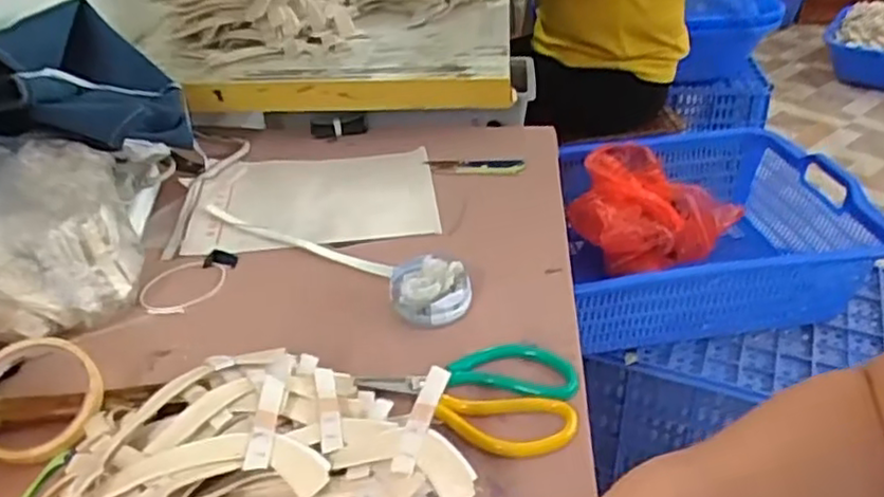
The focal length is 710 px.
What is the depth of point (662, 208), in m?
1.087
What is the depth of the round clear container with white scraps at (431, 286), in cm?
62.4
